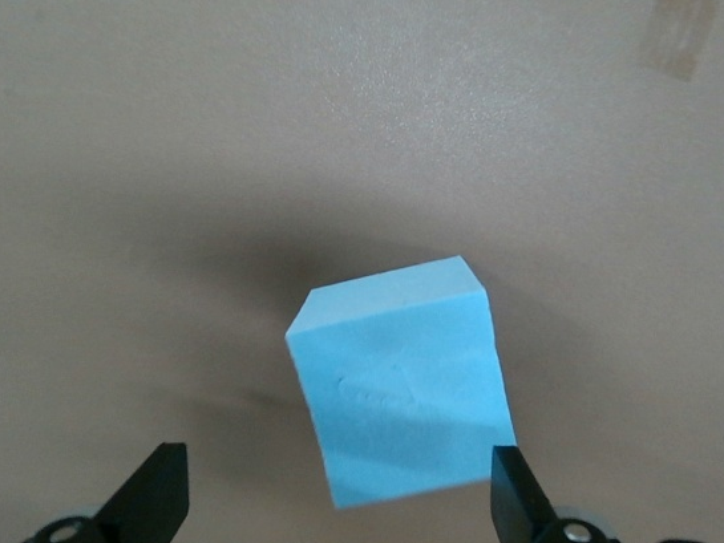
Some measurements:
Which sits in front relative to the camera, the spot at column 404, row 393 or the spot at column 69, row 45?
the spot at column 404, row 393
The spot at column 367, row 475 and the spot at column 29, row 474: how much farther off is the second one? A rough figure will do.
~7 cm
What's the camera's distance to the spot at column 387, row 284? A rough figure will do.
~18 cm
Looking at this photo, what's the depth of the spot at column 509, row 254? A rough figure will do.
~20 cm
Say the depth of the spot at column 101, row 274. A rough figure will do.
~21 cm
